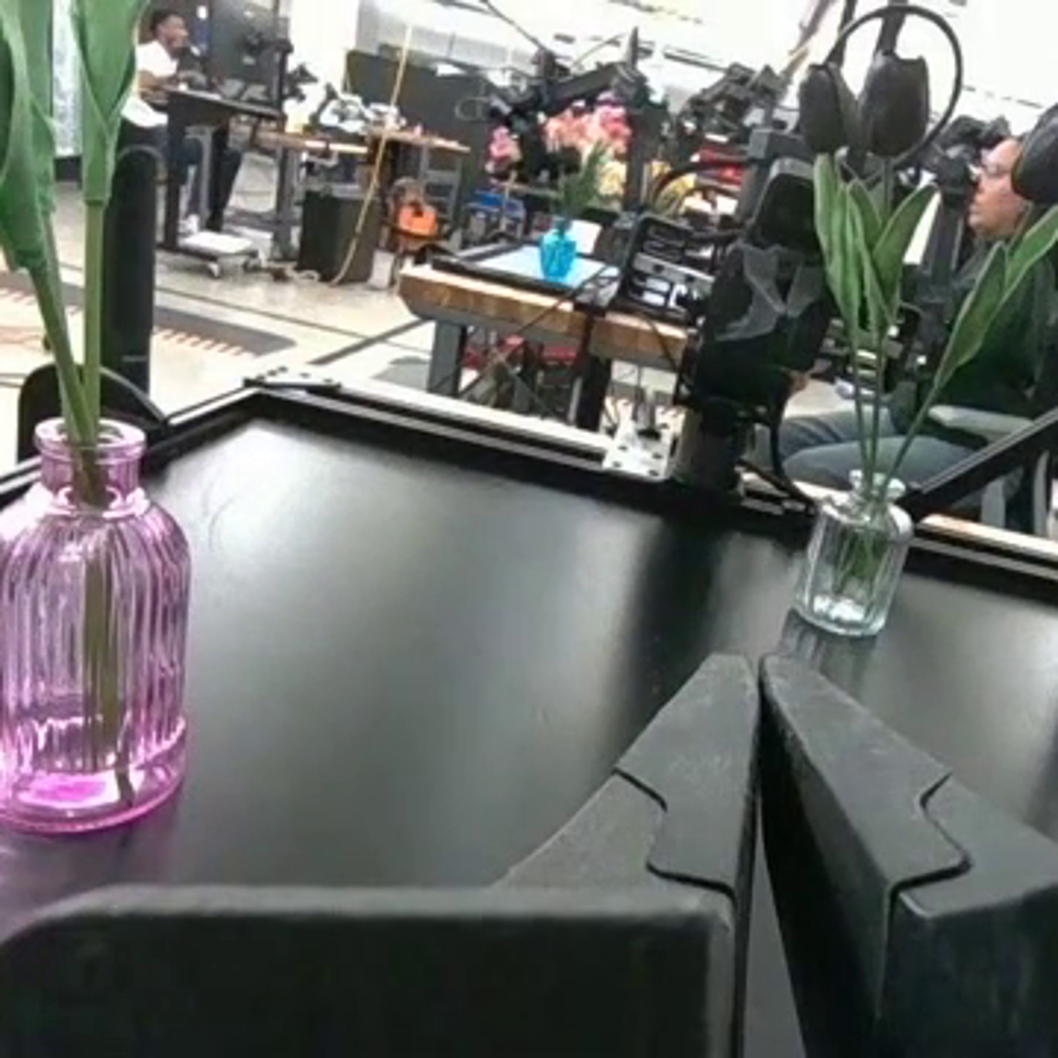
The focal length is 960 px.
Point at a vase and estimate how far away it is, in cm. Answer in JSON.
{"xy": [77, 562], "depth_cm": 28.4}
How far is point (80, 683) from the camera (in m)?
0.29
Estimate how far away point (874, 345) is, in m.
0.53
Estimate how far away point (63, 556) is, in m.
0.28
